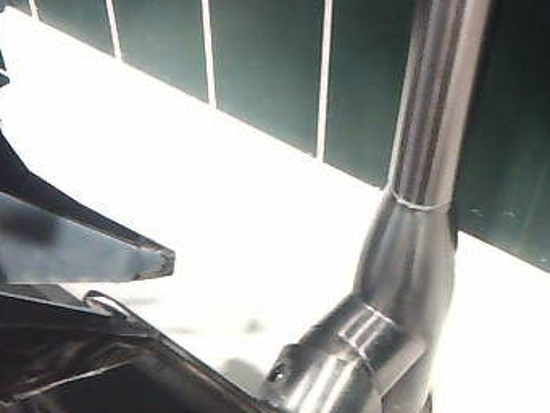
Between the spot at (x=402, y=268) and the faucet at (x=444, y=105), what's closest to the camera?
faucet at (x=444, y=105)
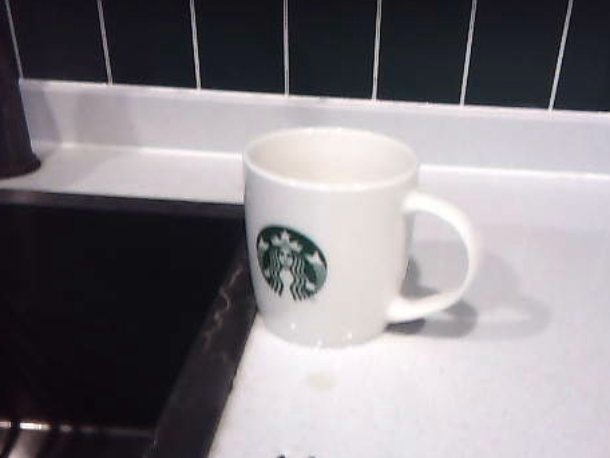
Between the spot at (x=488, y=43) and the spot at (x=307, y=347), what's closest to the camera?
spot at (x=307, y=347)
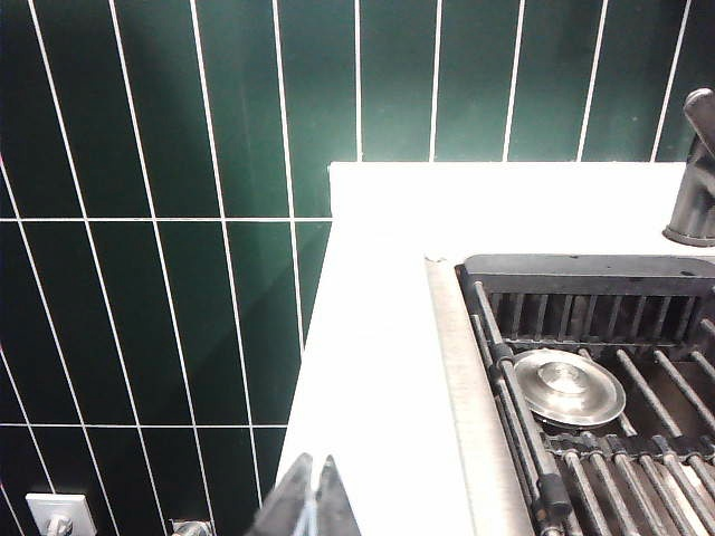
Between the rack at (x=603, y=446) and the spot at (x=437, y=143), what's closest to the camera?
rack at (x=603, y=446)
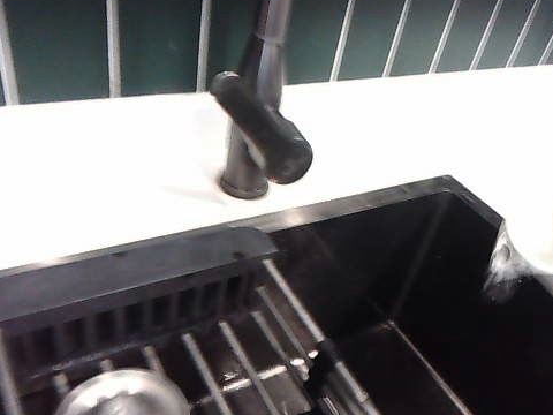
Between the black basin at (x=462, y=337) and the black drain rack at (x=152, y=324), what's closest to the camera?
black drain rack
